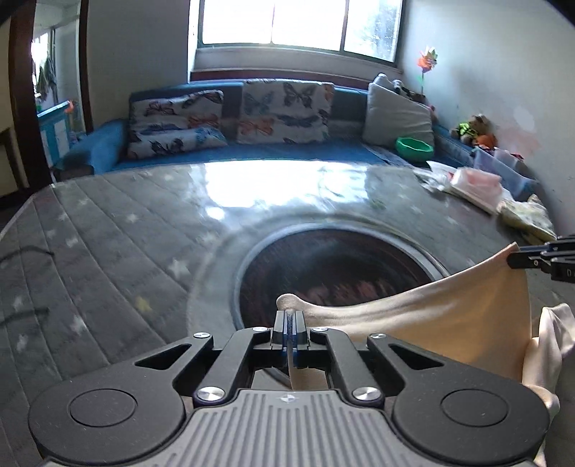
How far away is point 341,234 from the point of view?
1.152 ft

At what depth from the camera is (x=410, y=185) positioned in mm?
503

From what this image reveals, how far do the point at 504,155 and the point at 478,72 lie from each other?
2.725 ft

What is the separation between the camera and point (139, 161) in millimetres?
1245

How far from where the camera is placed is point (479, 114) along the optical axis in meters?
1.457

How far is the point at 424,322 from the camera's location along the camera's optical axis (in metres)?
0.198

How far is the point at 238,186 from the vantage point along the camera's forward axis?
0.426m

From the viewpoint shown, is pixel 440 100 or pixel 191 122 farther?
pixel 440 100

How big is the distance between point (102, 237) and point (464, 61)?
2.539 m

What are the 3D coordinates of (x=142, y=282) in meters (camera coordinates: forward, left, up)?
(0.254, 0.157, -0.032)

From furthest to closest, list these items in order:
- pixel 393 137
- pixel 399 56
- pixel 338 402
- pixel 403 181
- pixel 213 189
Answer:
pixel 399 56 → pixel 393 137 → pixel 403 181 → pixel 213 189 → pixel 338 402

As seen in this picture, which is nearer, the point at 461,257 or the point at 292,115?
the point at 461,257

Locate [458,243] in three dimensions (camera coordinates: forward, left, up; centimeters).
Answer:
(36.2, -26.4, 1.3)

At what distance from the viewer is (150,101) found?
1.332 metres

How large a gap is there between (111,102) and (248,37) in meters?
1.389

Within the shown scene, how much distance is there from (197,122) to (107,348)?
159.7 centimetres

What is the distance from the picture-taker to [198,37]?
5.700 ft

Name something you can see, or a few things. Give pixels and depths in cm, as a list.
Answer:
- grey quilted table (108,252): 28.2 cm
- cream garment (449,323): 19.3 cm
- round black cooktop (341,273): 29.6 cm
